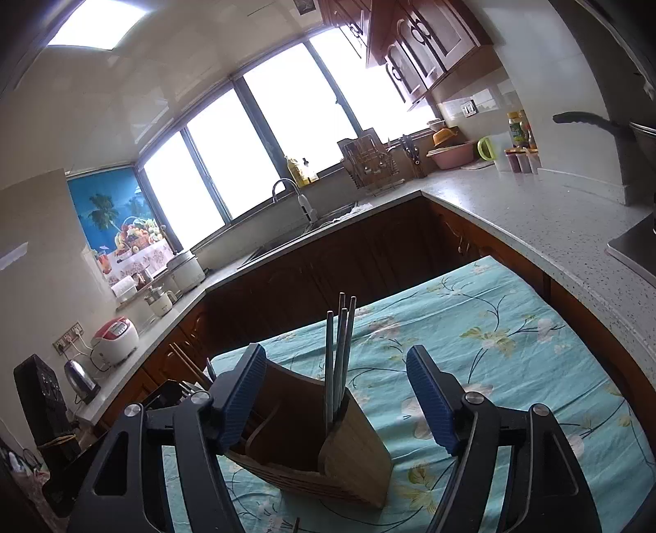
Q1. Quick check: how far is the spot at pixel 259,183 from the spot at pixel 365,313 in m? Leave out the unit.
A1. 1.65

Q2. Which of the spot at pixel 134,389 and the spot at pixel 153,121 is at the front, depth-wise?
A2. spot at pixel 134,389

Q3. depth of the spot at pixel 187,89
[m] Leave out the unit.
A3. 1.24

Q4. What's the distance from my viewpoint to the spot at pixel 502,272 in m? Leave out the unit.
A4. 0.38

